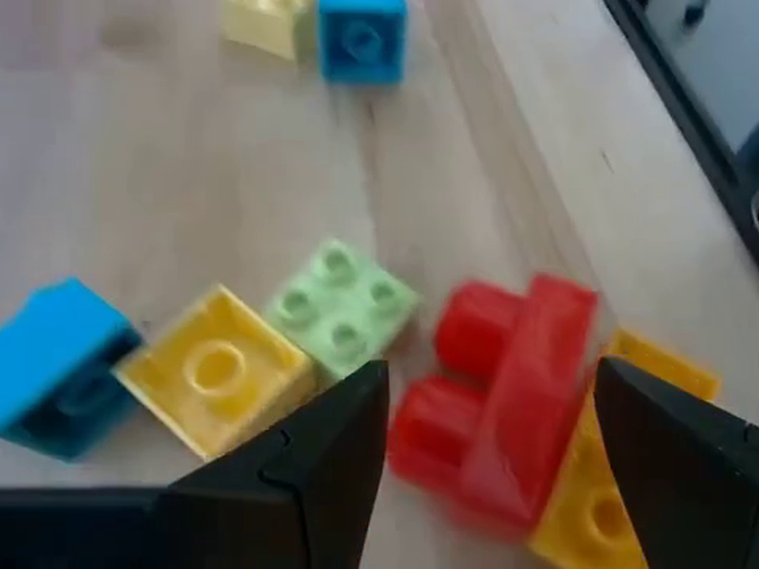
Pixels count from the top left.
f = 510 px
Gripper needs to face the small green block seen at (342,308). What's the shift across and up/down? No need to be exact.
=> Slide 4 centimeters left and 0 centimeters up.
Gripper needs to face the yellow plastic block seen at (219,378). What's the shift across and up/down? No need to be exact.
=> Slide 7 centimeters left and 1 centimeter down.
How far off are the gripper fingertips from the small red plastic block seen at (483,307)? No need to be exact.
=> Something like 3 centimeters.
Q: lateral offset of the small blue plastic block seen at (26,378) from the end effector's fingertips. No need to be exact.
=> Should be 10 centimeters left.
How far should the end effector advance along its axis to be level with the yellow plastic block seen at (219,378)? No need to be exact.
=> That'd be 1 centimeter.
